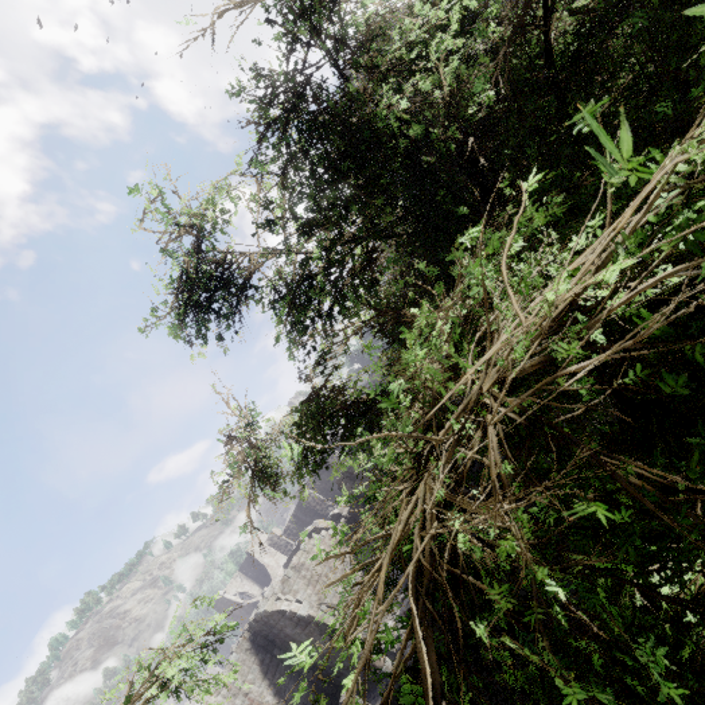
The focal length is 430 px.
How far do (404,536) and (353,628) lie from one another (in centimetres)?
36

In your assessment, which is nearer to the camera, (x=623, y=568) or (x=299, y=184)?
(x=623, y=568)

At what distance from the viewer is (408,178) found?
4777 mm

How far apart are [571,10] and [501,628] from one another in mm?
8998

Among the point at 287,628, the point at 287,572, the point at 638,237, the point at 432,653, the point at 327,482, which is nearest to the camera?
the point at 638,237

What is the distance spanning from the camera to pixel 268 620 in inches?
902

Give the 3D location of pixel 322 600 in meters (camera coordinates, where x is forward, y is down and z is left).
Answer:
(26.78, 15.10, 1.76)

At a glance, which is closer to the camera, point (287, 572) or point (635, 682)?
point (635, 682)

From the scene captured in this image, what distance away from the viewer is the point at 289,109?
392 cm

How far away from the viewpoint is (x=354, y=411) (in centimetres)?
607

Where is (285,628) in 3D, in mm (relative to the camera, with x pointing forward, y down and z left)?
(22631, 14120, 3337)

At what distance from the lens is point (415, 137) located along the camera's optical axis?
4324 millimetres

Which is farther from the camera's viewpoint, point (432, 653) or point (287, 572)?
point (287, 572)

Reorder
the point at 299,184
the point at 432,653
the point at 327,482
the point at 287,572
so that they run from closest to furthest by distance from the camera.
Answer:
the point at 432,653 → the point at 299,184 → the point at 287,572 → the point at 327,482

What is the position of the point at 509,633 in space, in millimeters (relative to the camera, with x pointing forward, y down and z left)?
(7755, 5069, -2857)

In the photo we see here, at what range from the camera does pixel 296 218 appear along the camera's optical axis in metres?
4.61

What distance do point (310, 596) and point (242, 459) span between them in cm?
2456

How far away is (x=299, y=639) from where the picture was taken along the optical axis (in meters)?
22.6

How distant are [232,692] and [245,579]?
2966 centimetres

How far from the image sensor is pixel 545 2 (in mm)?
3844

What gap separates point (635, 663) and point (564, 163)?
11.8ft

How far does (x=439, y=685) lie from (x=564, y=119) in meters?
5.08

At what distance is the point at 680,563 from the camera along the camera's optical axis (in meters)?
0.98
